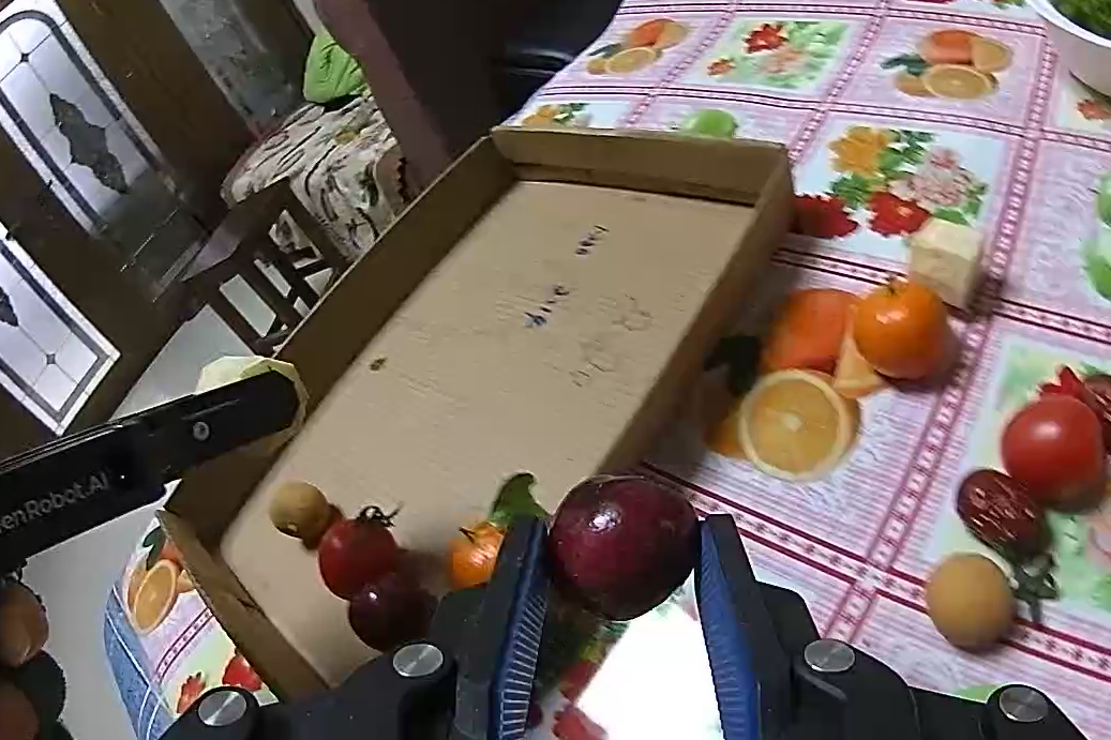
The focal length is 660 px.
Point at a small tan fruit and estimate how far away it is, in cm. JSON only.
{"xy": [300, 509], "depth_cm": 26.5}
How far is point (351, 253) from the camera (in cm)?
203.8
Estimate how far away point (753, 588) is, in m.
0.10
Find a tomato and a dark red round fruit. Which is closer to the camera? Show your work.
Tomato: pixel (1052, 450), depth: about 16.4 cm
Dark red round fruit: pixel (624, 562), depth: about 11.3 cm
Comparison: 11.3 < 16.4
Closer: dark red round fruit
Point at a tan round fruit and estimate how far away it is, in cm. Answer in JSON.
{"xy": [972, 598], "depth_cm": 15.5}
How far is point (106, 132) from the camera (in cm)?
213.0
